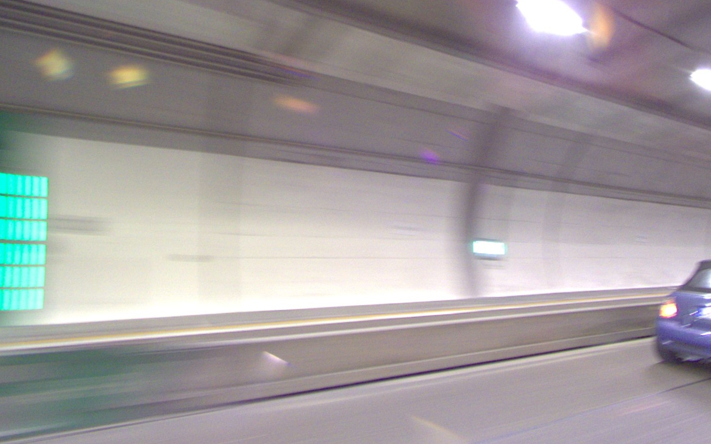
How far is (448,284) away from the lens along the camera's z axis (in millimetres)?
11470

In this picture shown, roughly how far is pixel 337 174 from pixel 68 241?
516 cm

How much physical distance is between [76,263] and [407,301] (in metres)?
6.71

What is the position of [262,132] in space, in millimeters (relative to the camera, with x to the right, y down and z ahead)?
(-1818, -1676, 8966)

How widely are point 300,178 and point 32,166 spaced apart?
4565 mm

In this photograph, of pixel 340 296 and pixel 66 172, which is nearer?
pixel 66 172

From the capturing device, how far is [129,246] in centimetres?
819

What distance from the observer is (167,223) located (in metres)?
8.52

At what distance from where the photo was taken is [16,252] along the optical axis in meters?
7.38

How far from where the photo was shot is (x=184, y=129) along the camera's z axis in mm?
8356

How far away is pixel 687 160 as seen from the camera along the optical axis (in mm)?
15587

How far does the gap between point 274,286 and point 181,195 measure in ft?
8.10

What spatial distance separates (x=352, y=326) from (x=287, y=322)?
1.24 metres

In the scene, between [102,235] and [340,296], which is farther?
[340,296]

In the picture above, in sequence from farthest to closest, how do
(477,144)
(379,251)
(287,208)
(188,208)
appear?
(477,144) > (379,251) > (287,208) > (188,208)

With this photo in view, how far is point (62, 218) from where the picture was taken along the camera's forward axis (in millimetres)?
7759

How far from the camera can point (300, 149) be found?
31.0 ft

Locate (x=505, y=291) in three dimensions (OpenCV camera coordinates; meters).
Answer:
(4.20, 1.87, 12.35)

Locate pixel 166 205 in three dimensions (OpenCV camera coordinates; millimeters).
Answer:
(-3498, -281, 8513)

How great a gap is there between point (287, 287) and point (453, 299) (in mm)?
4276

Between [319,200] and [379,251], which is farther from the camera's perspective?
[379,251]

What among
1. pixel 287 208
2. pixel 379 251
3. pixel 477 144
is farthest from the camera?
pixel 477 144

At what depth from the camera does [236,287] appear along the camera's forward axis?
29.2 feet
